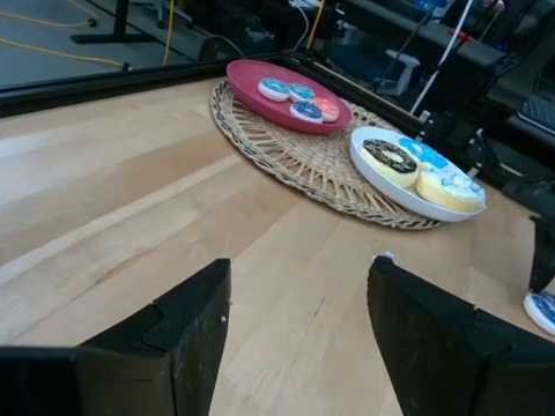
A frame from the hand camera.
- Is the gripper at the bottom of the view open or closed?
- The gripper is open.
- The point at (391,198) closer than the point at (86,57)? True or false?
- true
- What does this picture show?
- A wooden table seen from a gripper's camera, with a red plate of small decorated round items and a white dish of toy-like donuts near a round woven mat.
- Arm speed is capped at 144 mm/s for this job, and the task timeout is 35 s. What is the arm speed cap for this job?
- The arm speed cap is 144 mm/s.
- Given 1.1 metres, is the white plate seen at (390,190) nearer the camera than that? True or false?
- true
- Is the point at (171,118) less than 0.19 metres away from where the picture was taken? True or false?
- false
